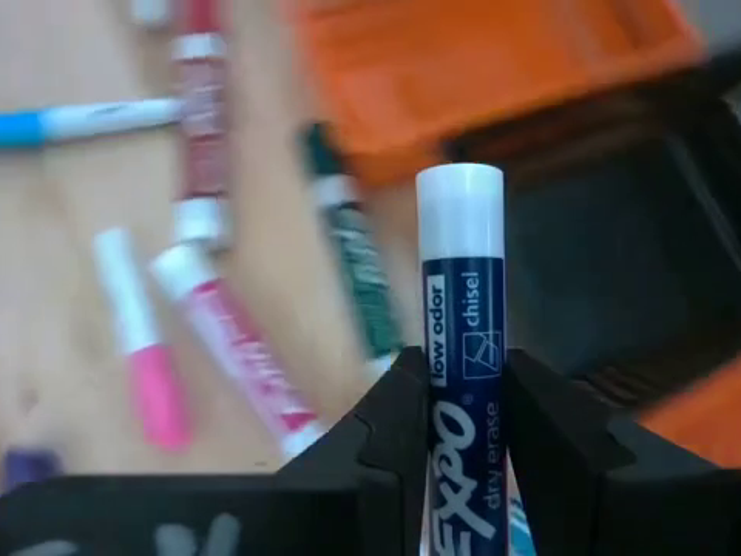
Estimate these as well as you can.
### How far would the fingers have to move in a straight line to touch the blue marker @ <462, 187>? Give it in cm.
4.0

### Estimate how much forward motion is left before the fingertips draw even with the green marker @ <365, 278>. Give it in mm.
86

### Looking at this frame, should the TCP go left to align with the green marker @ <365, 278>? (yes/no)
yes

